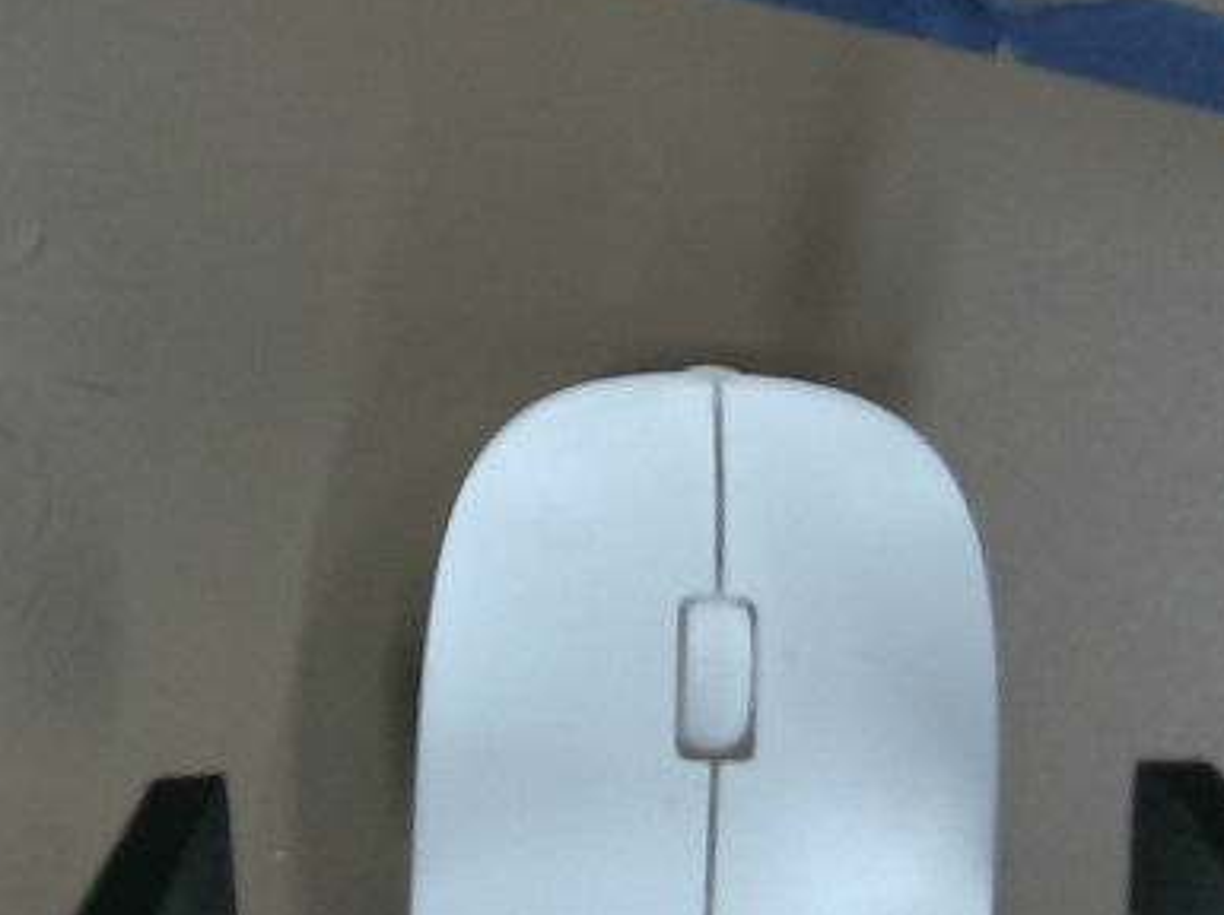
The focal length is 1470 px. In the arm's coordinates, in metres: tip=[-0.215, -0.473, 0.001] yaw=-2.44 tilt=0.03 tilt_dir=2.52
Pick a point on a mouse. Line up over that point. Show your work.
Mouse: at (707, 738)
Spot straight below the gripper: (675, 812)
Error right in the image ≈ 0.002 m
Error up in the image ≈ 0.018 m
Image right, in the arm's axes = (cos(yaw), sin(yaw)) = (cos(-2.44), sin(-2.44)) = (-0.764, -0.645)
Image up, in the arm's axes = (-sin(yaw), cos(yaw)) = (0.645, -0.764)
Move = error right * image right + error up * image up = 0.002 * (-0.764, -0.645) + 0.018 * (0.645, -0.764) = (0.010, -0.015) m
Goal = tip + move = (-0.215, -0.473) + (0.010, -0.015) = (-0.205, -0.488) m
Distance to move = sqrt(0.010^2 + (-0.015)^2) = 0.018 m
Lined up to begin with (within 0.02 m)? 0.018 < 0.02, so yes
